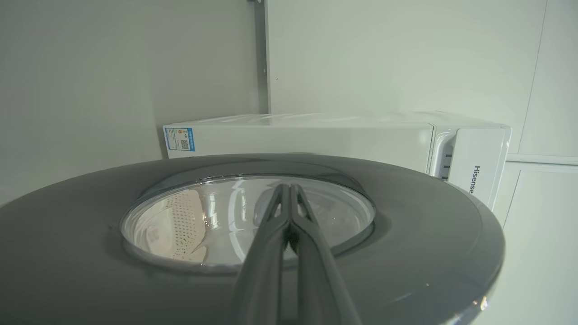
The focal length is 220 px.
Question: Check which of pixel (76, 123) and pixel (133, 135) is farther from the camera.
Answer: pixel (133, 135)

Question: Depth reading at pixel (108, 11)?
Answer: roughly 54.1 cm

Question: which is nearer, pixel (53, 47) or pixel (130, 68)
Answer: pixel (53, 47)

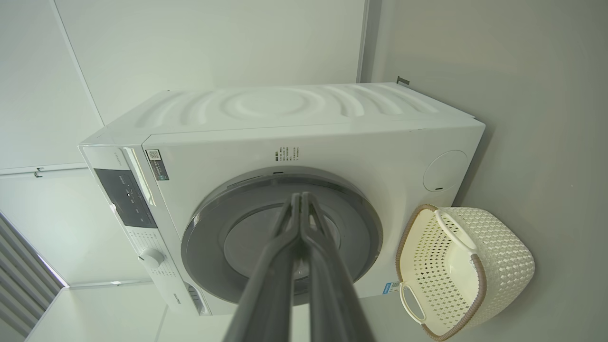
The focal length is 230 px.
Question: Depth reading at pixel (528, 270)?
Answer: roughly 35.7 cm

